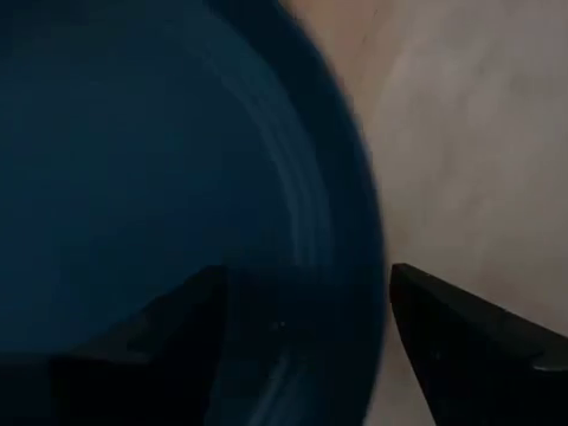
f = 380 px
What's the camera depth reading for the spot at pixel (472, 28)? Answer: Its depth is about 4.6 in.
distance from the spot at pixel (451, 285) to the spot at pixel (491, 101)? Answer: Just about 2.4 in.
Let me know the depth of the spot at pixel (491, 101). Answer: 4.6 in, roughly.
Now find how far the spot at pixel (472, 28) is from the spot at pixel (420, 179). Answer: Straight line: 1.9 in.
